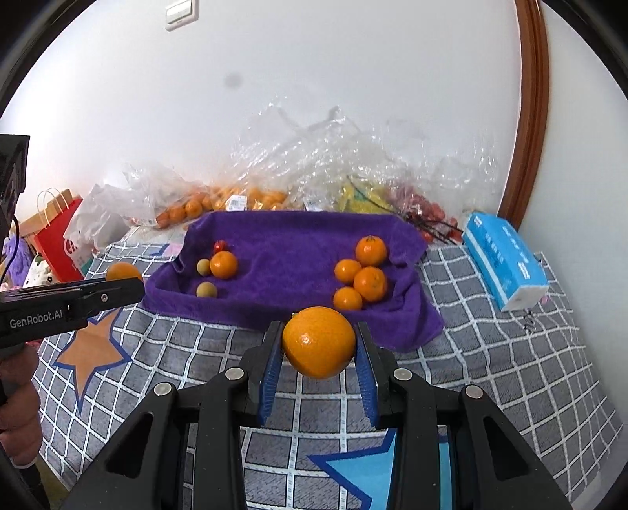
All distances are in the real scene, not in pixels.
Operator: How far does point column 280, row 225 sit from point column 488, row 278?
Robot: Estimated: 34.6 cm.
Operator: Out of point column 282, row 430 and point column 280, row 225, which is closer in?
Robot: The nearer one is point column 282, row 430.
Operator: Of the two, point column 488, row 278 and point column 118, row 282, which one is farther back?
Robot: Point column 488, row 278 is the farther one.
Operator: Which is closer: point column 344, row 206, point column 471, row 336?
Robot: Should be point column 471, row 336.
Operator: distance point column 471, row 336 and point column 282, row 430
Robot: Estimated: 22.9 cm.
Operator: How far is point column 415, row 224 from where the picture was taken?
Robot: Point column 415, row 224 sits about 38.9 cm away.
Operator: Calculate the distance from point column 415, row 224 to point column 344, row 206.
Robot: Approximately 12.8 cm.
